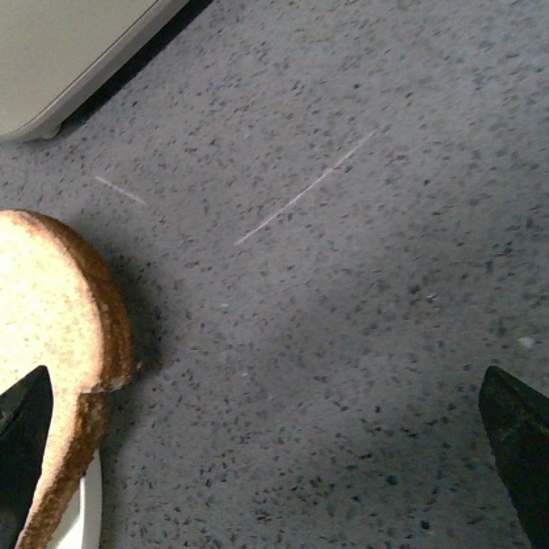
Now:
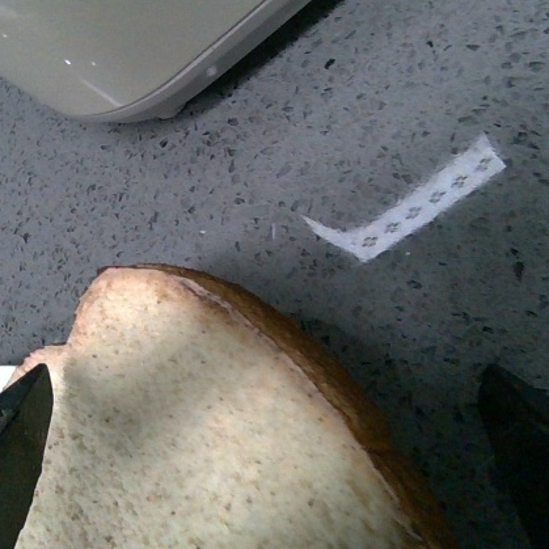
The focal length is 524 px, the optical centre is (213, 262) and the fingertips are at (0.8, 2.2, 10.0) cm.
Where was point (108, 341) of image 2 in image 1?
out of view
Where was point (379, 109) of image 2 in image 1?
[155, 129]
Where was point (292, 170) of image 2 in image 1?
[112, 166]
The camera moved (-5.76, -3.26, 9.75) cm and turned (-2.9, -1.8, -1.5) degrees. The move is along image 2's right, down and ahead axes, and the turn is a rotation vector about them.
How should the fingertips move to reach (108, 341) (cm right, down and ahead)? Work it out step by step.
Same point in image 1: out of view, so can't triangulate
Depth by eye ≈ 10.4 cm
Right of the camera = (x - centre x) · depth / focal length = (108 - 213) · 10.4 / 524 = -2.1 cm
Down from the camera = (y - centre y) · depth / focal length = (341 - 262) · 10.4 / 524 = 1.6 cm
Offset = (right, down, depth) - fingertips = (-2.1, 1.6, 10.4) - (0.8, 2.2, 10.0) = (-2.9, -0.6, 0.4) cm
Between the fingers? maybe
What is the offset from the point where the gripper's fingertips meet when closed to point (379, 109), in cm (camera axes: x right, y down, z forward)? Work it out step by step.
Same point in image 1: (155, 129)
Lens distortion: small
Corrected for the turn = (155, 129) rotated by (2.9, 1.8, 1.5) degrees = (175, 100)
Shift in x = 175 - 379 = -204 px
Pixels from centre = 175 - 213 = -38 px
Depth = (focal length · move right - pixels from centre · move ahead) / shift = (524 · (-5.76) - (-38) · 9.75) / (-204) = (-3018.24 - (-370.5)) / (-204) = -2647.74 / (-204) = 13.0 cm
Right of the camera = (x - centre x) · depth / focal length = (379 - 213) · 13.0 / 524 = 4.1 cm
Down from the camera = (y - centre y) · depth / focal length = (109 - 262) · 13.0 / 524 = -3.8 cm
Offset = (right, down, depth) - fingertips = (4.1, -3.8, 13.0) - (0.8, 2.2, 10.0) = (3.3, -6.0, 3.0) cm
Between the fingers? no
